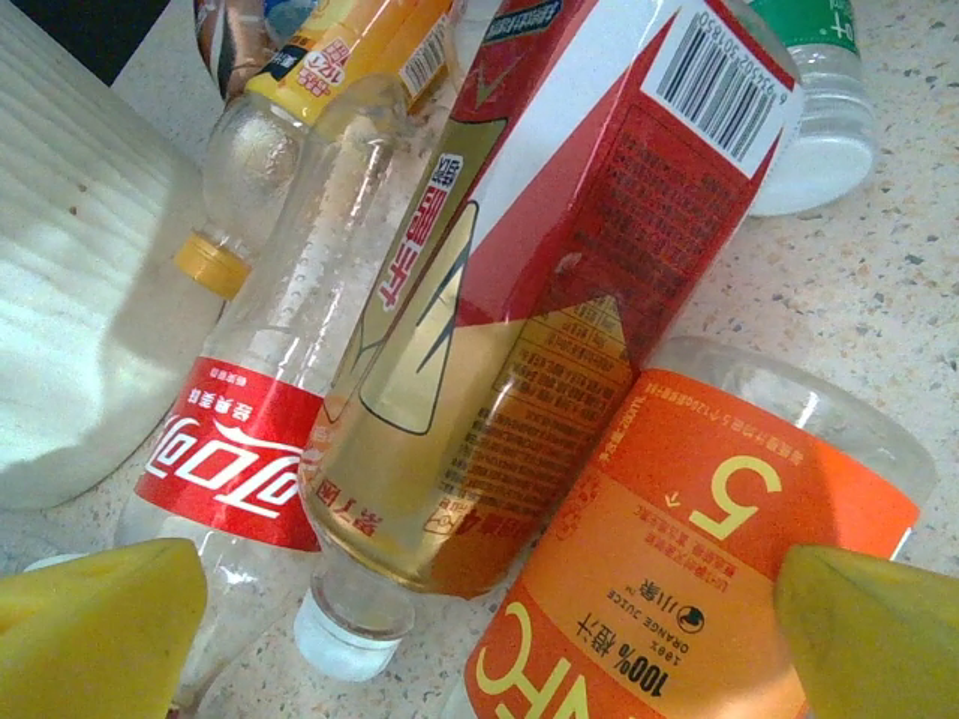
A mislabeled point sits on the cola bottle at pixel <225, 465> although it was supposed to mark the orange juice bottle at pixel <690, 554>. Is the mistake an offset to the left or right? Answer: Left.
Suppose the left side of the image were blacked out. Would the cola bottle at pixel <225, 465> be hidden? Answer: Yes.
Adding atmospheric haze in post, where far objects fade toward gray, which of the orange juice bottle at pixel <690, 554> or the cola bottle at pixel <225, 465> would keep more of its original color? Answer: The orange juice bottle.
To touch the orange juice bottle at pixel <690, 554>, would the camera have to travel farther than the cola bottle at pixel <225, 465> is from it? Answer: No.
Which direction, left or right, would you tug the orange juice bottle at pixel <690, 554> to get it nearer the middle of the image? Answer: Left.
